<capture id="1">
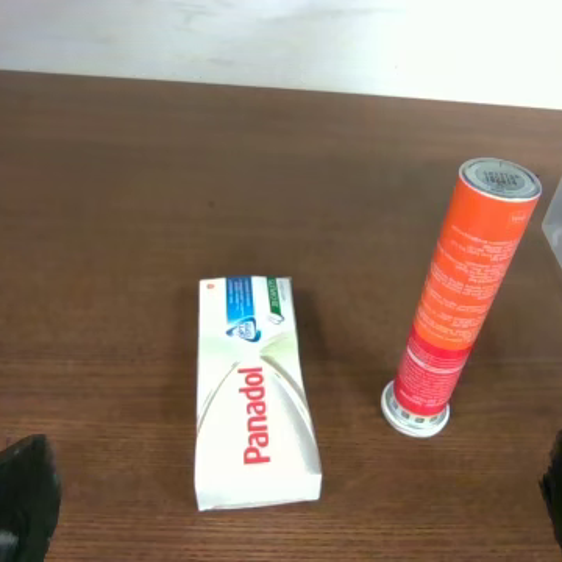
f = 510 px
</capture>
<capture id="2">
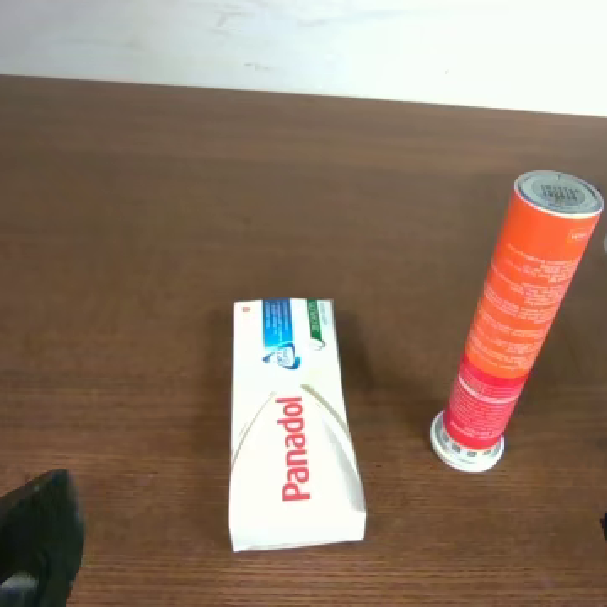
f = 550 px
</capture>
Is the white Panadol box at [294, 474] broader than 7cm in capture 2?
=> Nope
